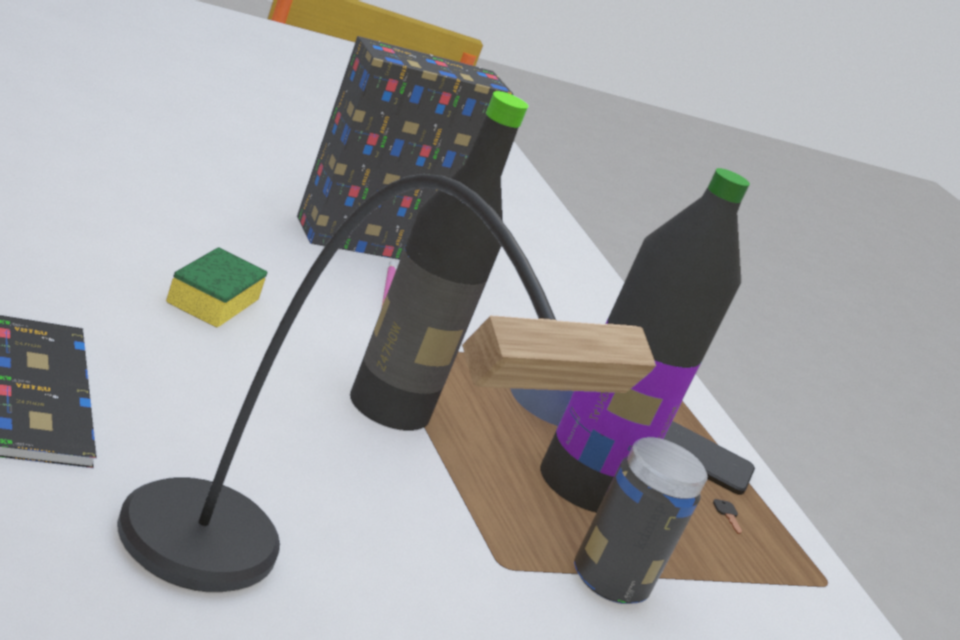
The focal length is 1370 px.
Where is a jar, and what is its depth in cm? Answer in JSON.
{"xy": [640, 521], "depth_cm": 104.2}
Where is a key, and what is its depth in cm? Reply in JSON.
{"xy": [727, 512], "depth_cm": 127.0}
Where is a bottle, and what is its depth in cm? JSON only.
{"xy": [437, 285], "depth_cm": 112.9}
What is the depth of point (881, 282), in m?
5.291
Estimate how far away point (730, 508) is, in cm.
127.9
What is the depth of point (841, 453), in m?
3.757
